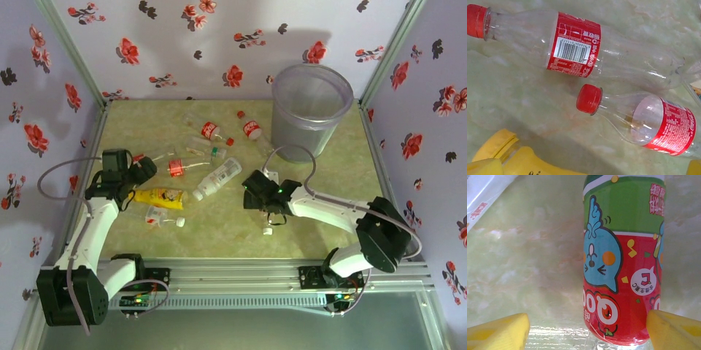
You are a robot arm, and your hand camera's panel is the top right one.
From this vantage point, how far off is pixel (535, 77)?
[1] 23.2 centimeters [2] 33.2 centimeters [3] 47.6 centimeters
1
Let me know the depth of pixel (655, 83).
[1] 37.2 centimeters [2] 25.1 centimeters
2
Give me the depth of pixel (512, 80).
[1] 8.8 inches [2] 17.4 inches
1
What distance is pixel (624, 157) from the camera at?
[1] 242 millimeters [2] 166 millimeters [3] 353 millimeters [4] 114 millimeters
1
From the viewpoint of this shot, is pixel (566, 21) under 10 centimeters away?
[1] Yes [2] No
2
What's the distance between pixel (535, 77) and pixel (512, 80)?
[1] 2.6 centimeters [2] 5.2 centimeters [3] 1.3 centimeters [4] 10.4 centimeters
1
